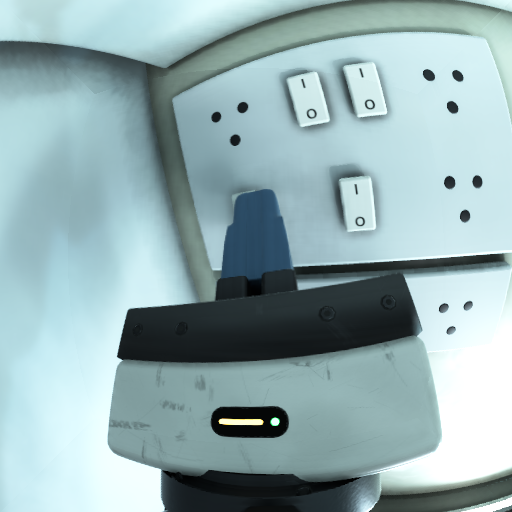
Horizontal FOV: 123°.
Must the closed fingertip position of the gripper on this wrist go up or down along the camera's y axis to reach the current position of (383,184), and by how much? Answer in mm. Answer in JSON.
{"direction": "up", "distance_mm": 23}

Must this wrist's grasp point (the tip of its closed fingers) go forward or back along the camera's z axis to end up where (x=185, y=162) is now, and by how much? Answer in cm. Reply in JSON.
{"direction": "forward", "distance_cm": 4.7}

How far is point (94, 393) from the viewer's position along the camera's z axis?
0.398 ft

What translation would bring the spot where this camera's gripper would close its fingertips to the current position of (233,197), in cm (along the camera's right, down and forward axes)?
(-1.9, -2.1, 3.5)

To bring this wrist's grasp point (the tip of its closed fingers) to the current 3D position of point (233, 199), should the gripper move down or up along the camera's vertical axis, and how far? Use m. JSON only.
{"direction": "up", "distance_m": 0.019}

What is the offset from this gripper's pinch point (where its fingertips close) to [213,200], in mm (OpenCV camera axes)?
(-36, -22, 50)

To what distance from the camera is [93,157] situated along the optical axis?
13.5cm

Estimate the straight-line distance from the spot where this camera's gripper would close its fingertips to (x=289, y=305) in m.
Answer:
0.07

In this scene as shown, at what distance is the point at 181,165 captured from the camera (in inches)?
7.59

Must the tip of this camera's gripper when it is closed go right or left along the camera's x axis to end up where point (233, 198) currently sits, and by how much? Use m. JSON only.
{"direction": "left", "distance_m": 0.019}

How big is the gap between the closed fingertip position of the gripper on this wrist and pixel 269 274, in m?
0.06

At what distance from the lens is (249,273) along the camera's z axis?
0.09 metres

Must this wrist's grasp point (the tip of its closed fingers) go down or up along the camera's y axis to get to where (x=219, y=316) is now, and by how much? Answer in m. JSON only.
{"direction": "down", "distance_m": 0.039}

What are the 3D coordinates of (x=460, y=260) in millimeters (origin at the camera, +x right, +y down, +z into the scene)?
(150, 3, 130)

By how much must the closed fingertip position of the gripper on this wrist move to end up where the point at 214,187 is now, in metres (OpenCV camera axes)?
(-0.035, -0.031, 0.045)

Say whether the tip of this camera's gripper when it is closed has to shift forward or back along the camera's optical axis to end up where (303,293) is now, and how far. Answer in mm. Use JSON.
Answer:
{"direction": "back", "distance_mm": 63}

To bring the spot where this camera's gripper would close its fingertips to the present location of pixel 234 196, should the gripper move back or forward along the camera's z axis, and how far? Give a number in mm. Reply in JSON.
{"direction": "forward", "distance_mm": 35}

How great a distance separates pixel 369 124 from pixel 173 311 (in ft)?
0.47
